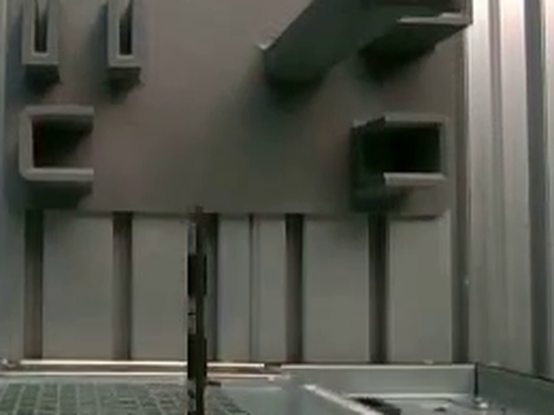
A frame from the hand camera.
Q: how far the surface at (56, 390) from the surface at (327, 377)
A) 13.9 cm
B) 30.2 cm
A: A
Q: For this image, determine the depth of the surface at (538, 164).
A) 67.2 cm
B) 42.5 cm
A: B
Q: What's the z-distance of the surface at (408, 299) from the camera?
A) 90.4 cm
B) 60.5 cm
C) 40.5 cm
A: C
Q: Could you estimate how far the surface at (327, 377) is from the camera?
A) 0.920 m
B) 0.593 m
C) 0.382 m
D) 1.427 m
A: C
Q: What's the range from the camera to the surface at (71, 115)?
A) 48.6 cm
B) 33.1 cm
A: B
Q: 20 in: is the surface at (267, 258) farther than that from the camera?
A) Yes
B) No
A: B
